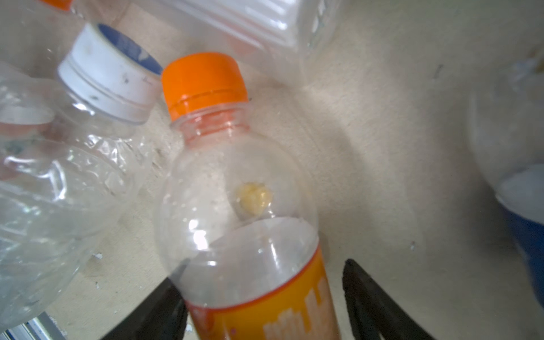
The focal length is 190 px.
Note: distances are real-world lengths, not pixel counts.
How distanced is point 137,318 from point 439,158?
138 millimetres

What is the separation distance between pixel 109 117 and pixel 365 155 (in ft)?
0.378

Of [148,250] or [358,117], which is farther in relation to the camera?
[148,250]

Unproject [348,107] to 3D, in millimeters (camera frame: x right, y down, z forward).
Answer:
(40, -28, 96)

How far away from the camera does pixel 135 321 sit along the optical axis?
6.1 cm

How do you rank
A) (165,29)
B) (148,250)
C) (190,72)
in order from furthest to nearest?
(148,250) → (165,29) → (190,72)

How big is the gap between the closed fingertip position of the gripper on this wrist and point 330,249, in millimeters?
39

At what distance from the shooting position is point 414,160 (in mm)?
94

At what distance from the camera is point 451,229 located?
0.096 metres

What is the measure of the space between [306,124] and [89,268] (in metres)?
0.182

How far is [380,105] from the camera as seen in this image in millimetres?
93

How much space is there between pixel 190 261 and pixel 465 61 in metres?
0.136

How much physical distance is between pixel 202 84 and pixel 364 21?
81 mm

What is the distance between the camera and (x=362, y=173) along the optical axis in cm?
9.9

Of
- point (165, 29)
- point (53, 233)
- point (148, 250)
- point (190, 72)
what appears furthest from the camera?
point (148, 250)

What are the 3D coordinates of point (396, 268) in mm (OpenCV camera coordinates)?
(69, 51, 103)

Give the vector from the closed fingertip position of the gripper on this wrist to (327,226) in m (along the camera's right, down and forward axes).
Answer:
(0.034, -0.020, 0.012)

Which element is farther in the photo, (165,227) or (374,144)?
(374,144)

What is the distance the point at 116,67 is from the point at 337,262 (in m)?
0.131

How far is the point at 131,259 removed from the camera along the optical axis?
0.439ft

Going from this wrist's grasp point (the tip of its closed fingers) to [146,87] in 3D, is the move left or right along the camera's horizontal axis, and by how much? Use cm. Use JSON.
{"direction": "left", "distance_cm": 4.8}

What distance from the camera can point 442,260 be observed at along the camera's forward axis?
3.89 inches

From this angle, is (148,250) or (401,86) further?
(148,250)

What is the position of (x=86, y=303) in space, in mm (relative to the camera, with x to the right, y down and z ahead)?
(-141, 98, 147)

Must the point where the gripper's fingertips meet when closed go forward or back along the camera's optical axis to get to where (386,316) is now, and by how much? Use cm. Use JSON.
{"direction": "back", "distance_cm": 3.1}

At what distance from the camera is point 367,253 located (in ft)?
0.344

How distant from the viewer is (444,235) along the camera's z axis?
9.7cm
